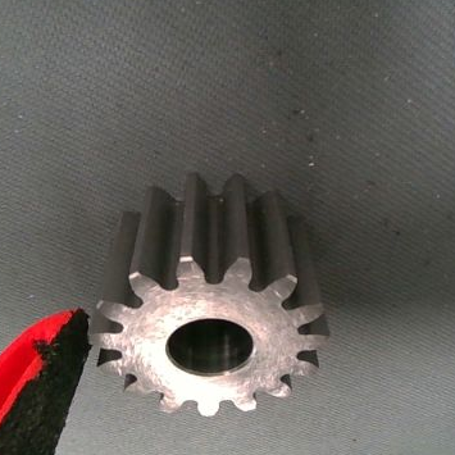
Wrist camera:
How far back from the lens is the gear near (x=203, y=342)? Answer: 8.9 centimeters
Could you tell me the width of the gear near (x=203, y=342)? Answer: 3.8 centimeters
